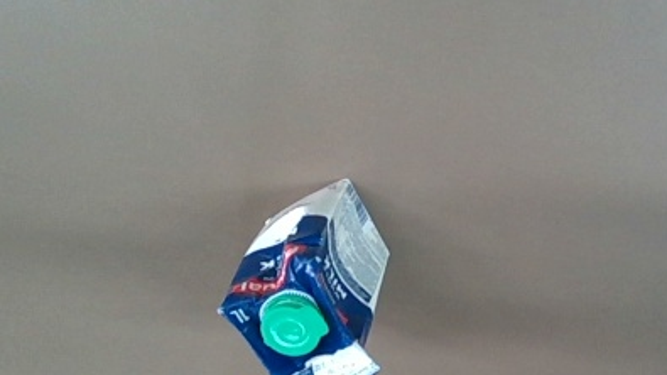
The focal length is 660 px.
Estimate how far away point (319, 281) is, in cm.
34.8
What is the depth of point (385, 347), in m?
0.55
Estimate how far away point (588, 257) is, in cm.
52.8
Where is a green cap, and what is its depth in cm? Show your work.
Position in the image: (292, 323)
Endpoints: (260, 323), (326, 323)
Span in the image = 326 - 260 = 66 px
Real span ≈ 3.5 cm
Depth = focal length * real span / span in the image = 660 * 3.5 / 66 = 35.0 cm
